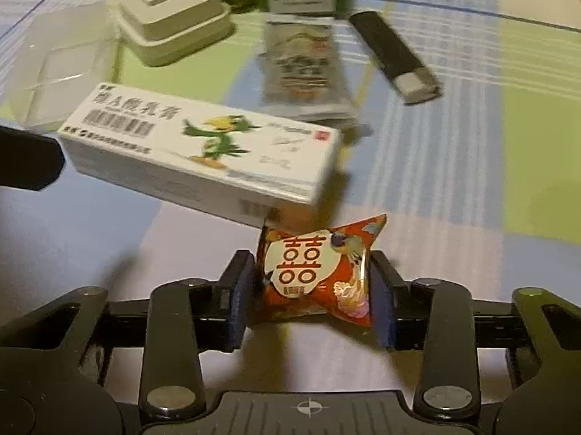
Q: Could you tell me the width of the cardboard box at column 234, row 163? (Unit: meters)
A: Roughly 0.045 m.
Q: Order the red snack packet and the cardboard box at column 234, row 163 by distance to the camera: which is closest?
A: The red snack packet.
